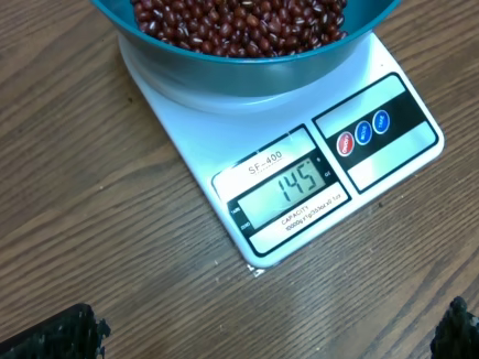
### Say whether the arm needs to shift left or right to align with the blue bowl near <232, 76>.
left

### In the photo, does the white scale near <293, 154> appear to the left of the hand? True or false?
False

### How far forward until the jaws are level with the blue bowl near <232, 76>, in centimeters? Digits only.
9.1

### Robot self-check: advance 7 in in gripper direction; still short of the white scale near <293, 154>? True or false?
False

